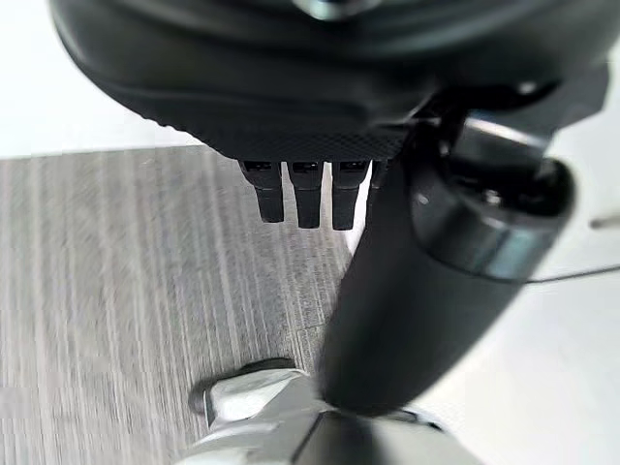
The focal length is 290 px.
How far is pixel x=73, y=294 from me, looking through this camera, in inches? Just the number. 20.3
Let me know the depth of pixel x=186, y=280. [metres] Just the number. 0.561
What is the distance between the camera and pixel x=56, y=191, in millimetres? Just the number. 551
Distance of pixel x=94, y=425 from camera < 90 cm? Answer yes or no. yes
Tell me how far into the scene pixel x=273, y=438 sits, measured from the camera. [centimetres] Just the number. 7.8
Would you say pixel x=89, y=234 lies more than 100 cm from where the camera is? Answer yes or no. no
